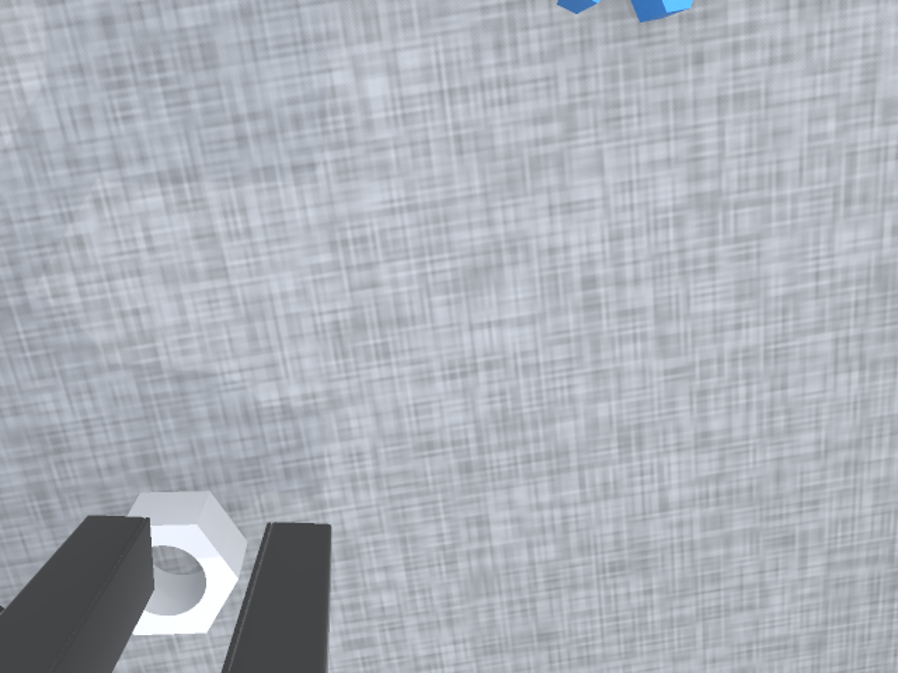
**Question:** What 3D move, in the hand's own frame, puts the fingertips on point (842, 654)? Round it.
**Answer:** right by 6 inches, down by 2 inches, forward by 2 inches

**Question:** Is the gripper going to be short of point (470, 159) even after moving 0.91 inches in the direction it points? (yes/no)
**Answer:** yes

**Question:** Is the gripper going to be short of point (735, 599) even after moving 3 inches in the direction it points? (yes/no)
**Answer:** no

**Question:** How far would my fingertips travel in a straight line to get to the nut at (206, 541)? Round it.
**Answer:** approximately 1 inch

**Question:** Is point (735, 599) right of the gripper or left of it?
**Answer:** right

